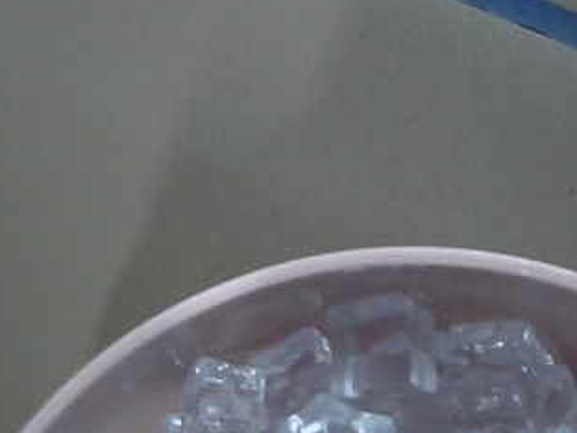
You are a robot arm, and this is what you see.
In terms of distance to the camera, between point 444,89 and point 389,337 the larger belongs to point 444,89.
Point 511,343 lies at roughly 20.9 cm from the camera.
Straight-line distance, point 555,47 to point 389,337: 11.0 cm.
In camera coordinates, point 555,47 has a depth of 25.9 cm.
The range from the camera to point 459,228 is 26.1 cm.
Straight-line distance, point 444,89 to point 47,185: 12.8 cm.
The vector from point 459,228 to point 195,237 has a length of 8.2 cm.
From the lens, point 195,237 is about 26.7 cm away.
